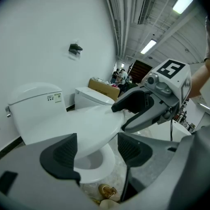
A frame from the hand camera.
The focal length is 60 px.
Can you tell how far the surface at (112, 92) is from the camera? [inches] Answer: It's roughly 60.8 inches from the lens.
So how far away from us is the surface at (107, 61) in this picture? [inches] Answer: 92.1 inches, roughly.
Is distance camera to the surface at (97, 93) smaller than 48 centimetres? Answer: no
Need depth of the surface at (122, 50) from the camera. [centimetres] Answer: Depth: 272.6 centimetres.
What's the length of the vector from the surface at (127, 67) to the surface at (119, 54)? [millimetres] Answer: Somewhere around 1741 millimetres.
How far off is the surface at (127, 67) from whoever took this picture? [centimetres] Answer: 470.2 centimetres, roughly.
